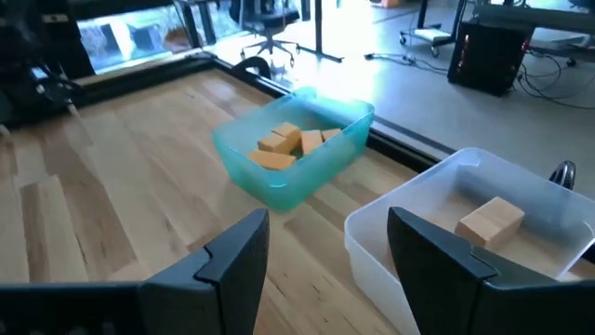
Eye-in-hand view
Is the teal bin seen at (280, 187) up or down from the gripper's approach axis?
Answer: down
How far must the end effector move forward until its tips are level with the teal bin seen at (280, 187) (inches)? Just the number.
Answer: 7.5
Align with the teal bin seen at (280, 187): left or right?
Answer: left
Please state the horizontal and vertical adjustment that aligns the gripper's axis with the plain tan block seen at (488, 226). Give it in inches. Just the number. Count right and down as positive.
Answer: (6.3, 3.6)
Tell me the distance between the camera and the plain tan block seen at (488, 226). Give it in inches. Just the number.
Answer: 10.8
